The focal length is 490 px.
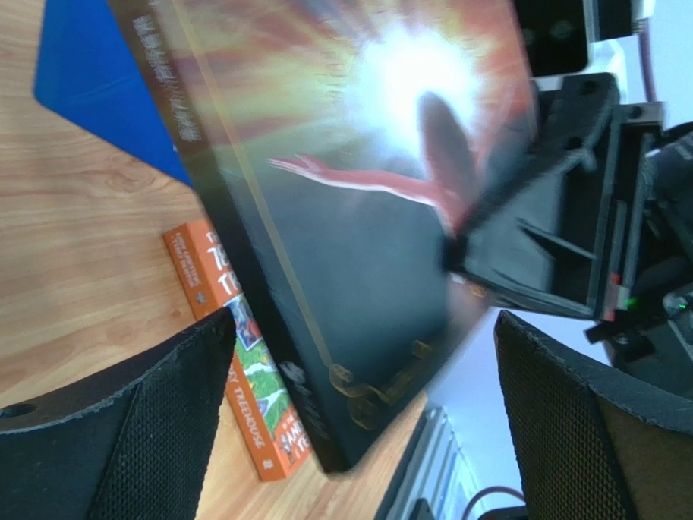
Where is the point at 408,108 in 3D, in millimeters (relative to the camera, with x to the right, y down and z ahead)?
(18, -43, 139)

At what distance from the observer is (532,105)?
19.3 centimetres

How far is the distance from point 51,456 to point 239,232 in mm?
51

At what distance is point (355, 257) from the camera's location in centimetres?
12.1

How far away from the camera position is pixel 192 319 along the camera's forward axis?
358mm

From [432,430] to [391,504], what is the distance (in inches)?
7.34

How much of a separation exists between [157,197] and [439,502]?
51.2 cm

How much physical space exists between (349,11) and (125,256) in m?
0.25

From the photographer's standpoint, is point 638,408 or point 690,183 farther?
point 690,183

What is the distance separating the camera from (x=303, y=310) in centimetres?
10.9

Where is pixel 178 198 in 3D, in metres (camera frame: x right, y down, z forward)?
(-0.130, -0.048, 0.388)

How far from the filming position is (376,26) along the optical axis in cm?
13.3

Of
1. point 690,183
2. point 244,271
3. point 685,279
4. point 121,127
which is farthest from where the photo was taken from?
point 121,127

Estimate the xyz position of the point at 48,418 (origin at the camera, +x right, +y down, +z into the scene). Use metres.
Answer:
(-0.042, 0.023, 0.071)

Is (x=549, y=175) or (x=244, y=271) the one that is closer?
(x=244, y=271)

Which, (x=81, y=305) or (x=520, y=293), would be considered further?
(x=81, y=305)

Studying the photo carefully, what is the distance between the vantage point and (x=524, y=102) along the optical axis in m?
0.19

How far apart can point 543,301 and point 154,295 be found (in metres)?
0.26

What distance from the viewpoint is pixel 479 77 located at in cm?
16.6

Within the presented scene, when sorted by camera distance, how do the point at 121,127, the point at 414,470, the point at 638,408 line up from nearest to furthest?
the point at 638,408
the point at 121,127
the point at 414,470

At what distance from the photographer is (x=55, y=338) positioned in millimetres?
263

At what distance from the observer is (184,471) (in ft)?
0.37

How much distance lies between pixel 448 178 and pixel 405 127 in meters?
0.02
